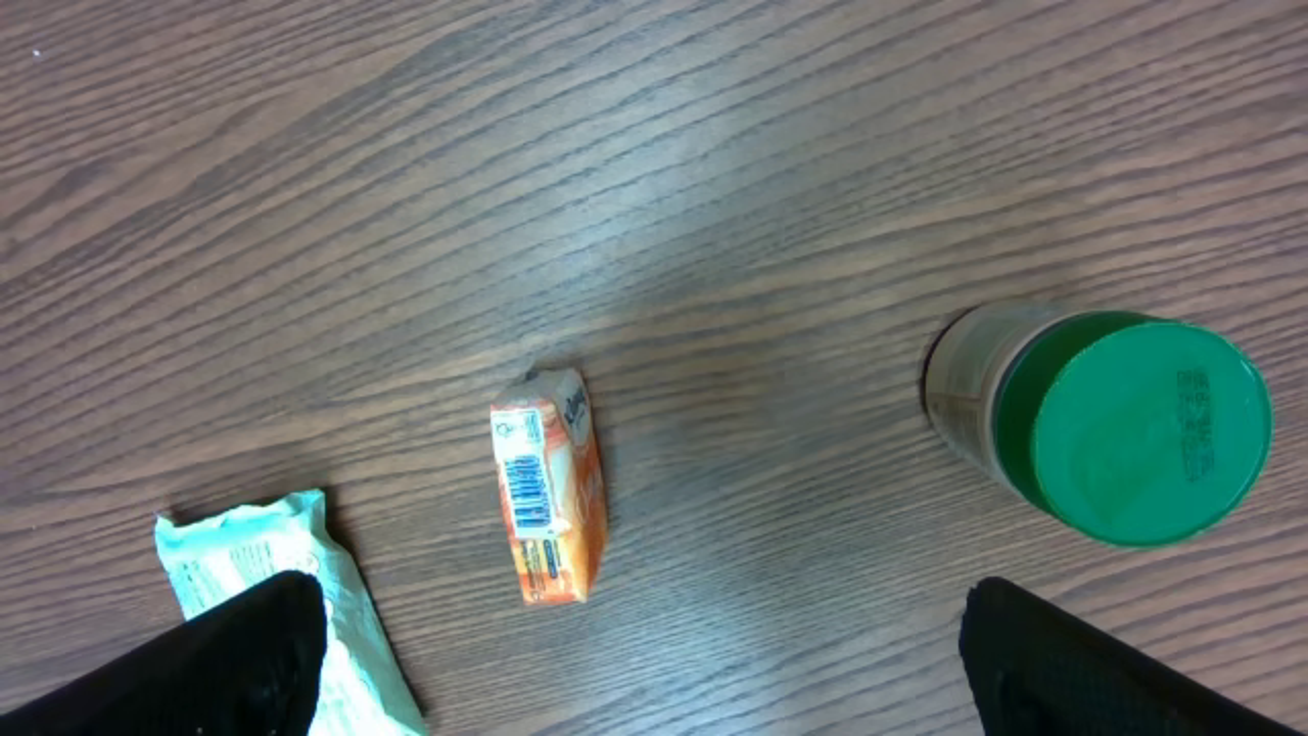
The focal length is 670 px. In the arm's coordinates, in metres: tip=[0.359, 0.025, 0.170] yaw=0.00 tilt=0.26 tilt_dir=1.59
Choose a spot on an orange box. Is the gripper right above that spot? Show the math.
Orange box: pixel (542, 432)
Spot straight below the gripper: (653, 378)
Offset right in the picture ≈ -0.036 m
Offset up in the picture ≈ -0.008 m
Picture right, in the arm's axes = (cos(yaw), sin(yaw)) = (cos(0.00), sin(0.00)) = (1.000, 0.000)
Picture up, in the arm's axes = (-sin(yaw), cos(yaw)) = (0.000, 1.000)
Move = offset right · picture right + offset up · picture up = -0.036 · (1.000, 0.000) + (-0.008) · (0.000, 1.000) = (-0.036, -0.008) m
Target = tip + move = (0.359, 0.025) + (-0.036, -0.008) = (0.323, 0.017) m
Length of the move = √((-0.036)² + (-0.008)²) = 0.037 m
Lined up (within 0.02 m)? 0.037 ≥ 0.02, so no
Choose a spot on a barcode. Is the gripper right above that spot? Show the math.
Barcode: pixel (528, 493)
Spot straight below the gripper: (653, 378)
Offset right in the picture ≈ -0.042 m
Offset up in the picture ≈ -0.030 m
Picture right, in the arm's axes = (cos(yaw), sin(yaw)) = (cos(0.00), sin(0.00)) = (1.000, 0.000)
Picture up, in the arm's axes = (-sin(yaw), cos(yaw)) = (0.000, 1.000)
Move = offset right · picture right + offset up · picture up = -0.042 · (1.000, 0.000) + (-0.030) · (0.000, 1.000) = (-0.042, -0.030) m
Target = tip + move = (0.359, 0.025) + (-0.042, -0.030) = (0.317, -0.005) m
Length of the move = √((-0.042)² + (-0.030)²) = 0.052 m
Lined up (within 0.02 m)? 0.052 ≥ 0.02, so no
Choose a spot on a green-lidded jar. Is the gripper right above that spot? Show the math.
Green-lidded jar: pixel (1106, 405)
Spot straight below the gripper: (653, 378)
Offset right in the picture ≈ 0.125 m
Offset up in the picture ≈ 0.010 m (measured in the arm's xy plane; from this camera angle, the point appears below the landing spot)
Picture right, in the arm's axes = (cos(yaw), sin(yaw)) = (cos(0.00), sin(0.00)) = (1.000, 0.000)
Picture up, in the arm's axes = (-sin(yaw), cos(yaw)) = (0.000, 1.000)
Move = offset right · picture right + offset up · picture up = 0.125 · (1.000, 0.000) + 0.010 · (0.000, 1.000) = (0.125, 0.010) m
Target = tip + move = (0.359, 0.025) + (0.125, 0.010) = (0.484, 0.035) m
Length of the move = √(0.125² + 0.010²) = 0.125 m
Lined up (within 0.02 m)? 0.125 ≥ 0.02, so no
